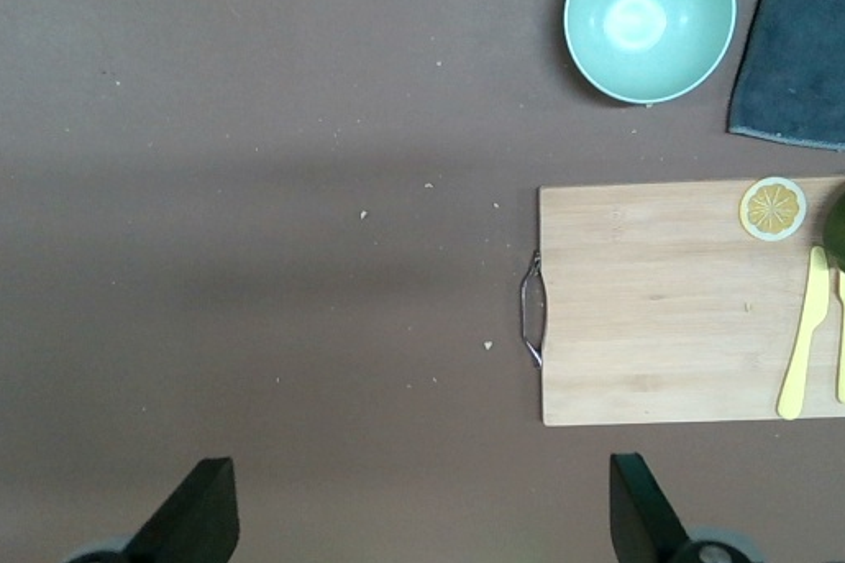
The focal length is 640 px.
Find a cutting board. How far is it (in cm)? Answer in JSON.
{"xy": [676, 309], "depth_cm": 58.9}
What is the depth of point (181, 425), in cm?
64.4
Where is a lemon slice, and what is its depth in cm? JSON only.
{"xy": [775, 202], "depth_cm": 56.1}
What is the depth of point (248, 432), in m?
0.644
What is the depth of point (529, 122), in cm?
56.4
